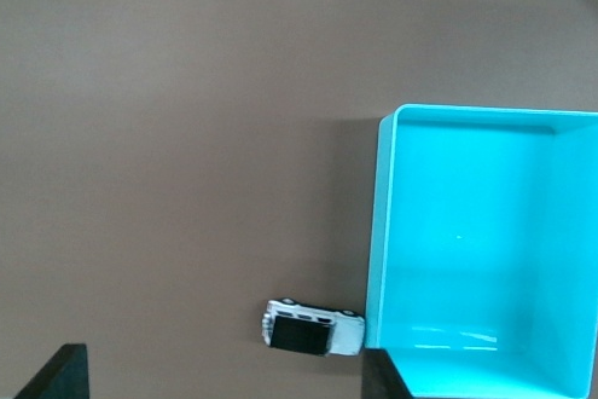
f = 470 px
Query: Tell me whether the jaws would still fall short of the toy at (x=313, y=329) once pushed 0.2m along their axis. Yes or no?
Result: Yes.
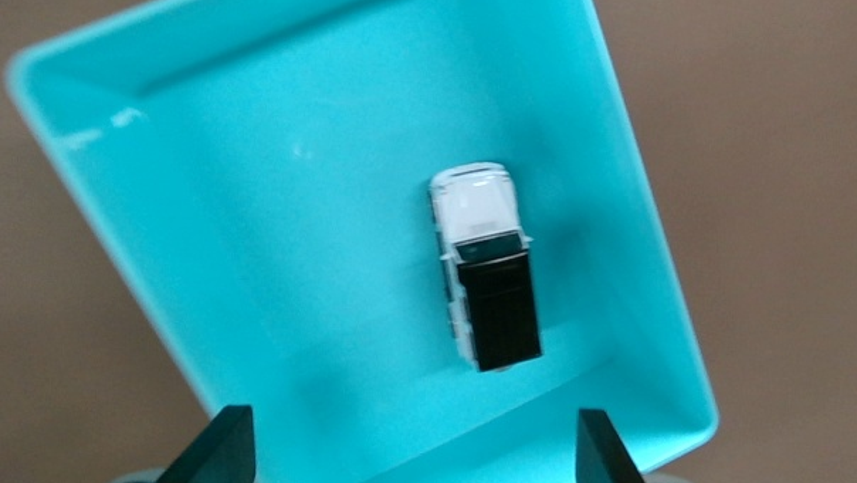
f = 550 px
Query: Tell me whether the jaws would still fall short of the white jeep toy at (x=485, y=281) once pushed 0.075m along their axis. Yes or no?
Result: Yes.
